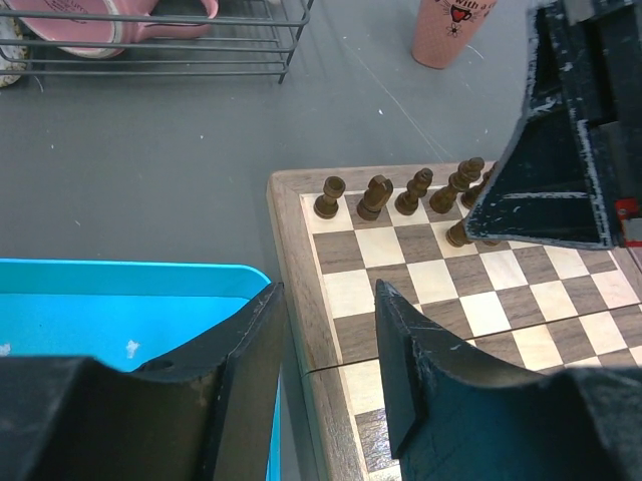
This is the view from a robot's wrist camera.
the blue tray seen at x=121, y=312 camera range: 24.0 centimeters
the surface at x=268, y=329–the blue tray seen at x=121, y=312 distance: 17.1 centimeters
the surface at x=261, y=150 z-depth: 32.2 centimeters
